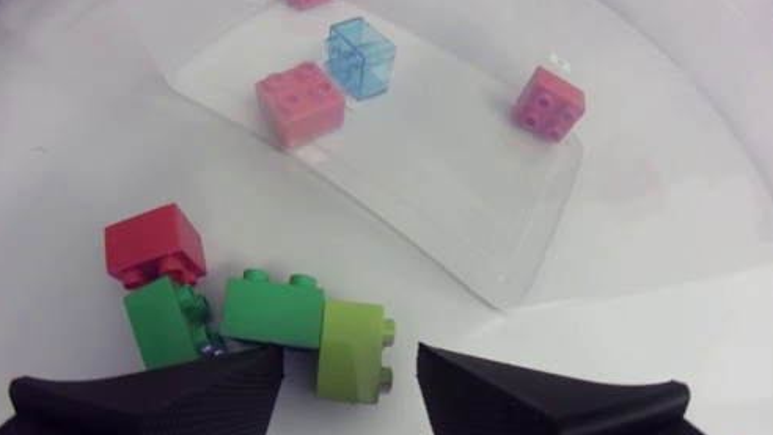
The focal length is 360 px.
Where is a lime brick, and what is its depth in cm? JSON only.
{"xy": [352, 349], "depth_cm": 10.6}
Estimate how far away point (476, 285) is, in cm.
14.9
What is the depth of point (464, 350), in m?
0.140
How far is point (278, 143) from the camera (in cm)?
16.1
